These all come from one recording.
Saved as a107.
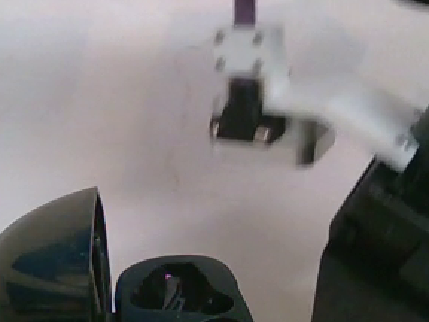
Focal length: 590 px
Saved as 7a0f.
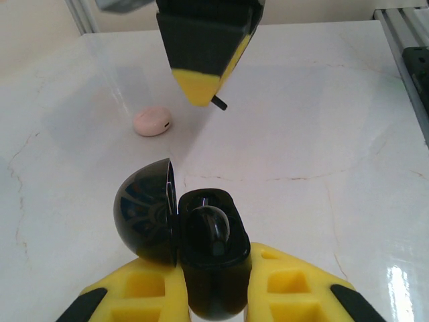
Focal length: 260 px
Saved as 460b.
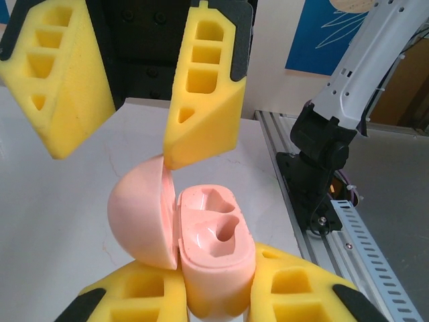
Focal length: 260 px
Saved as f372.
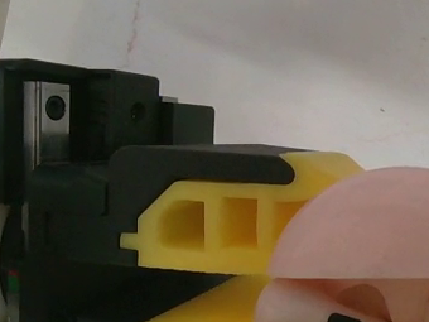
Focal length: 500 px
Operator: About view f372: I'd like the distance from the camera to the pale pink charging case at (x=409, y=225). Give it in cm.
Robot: 7.3 centimeters
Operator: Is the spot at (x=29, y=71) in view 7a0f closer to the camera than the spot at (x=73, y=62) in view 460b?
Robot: no
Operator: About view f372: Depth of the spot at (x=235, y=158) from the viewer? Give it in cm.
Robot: 10.3 centimeters
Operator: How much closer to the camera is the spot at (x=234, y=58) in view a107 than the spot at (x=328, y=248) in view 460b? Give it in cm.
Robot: 19.0 centimeters
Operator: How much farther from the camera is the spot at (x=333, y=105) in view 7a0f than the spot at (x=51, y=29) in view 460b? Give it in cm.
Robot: 22.7 centimeters
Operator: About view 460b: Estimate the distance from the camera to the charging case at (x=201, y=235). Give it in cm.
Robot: 7.6 centimeters
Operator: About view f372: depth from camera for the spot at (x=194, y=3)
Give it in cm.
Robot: 35.7 centimeters
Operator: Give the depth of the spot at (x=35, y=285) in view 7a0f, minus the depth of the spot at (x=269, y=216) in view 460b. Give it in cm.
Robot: -20.9 centimeters
